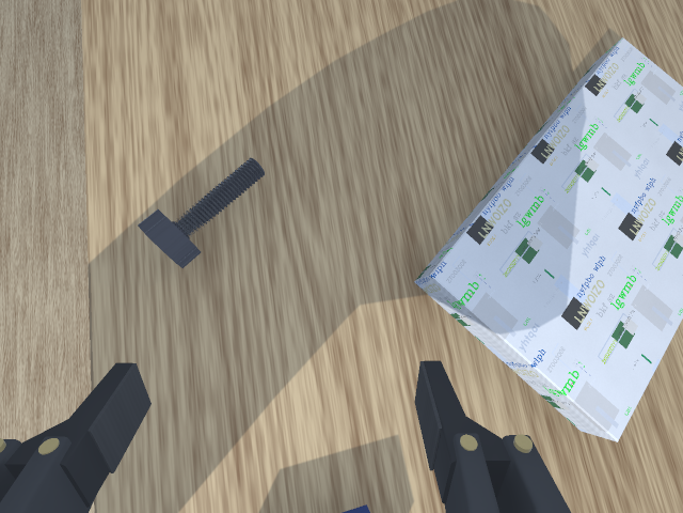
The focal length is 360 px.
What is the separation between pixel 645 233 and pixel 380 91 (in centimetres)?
17.8

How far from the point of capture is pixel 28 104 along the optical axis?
1.048 metres

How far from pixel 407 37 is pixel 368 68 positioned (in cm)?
3.9

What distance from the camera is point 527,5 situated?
268 millimetres

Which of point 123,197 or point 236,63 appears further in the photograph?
point 236,63

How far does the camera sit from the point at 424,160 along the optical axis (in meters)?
0.224

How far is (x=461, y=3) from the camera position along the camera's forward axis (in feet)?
0.849

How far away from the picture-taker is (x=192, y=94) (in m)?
0.211

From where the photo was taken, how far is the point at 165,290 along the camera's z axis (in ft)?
0.605

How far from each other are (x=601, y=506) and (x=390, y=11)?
1.069 feet

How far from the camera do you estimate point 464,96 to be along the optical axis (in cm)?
24.0

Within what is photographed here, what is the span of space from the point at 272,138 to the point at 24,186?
115.5cm

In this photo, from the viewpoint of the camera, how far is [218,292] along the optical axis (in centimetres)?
18.8

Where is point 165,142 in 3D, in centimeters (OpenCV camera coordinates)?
(-9.9, -6.4, 20.2)

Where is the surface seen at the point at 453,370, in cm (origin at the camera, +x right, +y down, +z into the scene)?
(6.1, 6.3, 19.7)

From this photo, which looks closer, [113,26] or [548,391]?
[548,391]

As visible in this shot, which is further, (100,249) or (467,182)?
(467,182)
